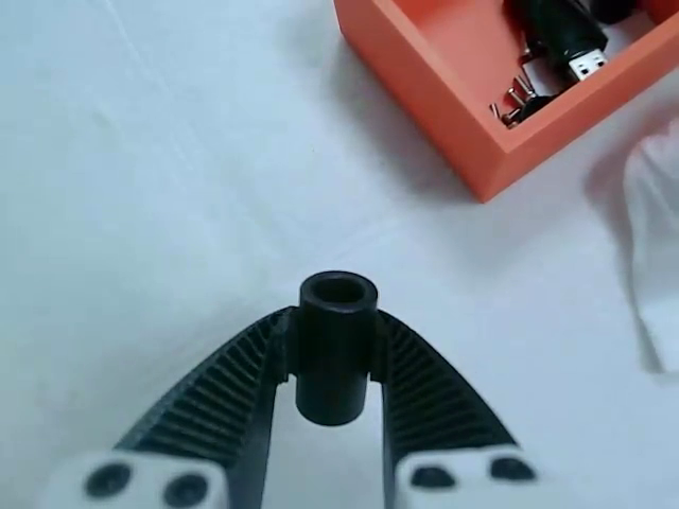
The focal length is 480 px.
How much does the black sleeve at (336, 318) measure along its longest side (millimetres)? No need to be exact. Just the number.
43
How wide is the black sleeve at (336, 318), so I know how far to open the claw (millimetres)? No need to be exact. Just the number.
21
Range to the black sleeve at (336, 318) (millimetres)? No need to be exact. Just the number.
118
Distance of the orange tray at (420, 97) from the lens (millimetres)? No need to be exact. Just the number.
178
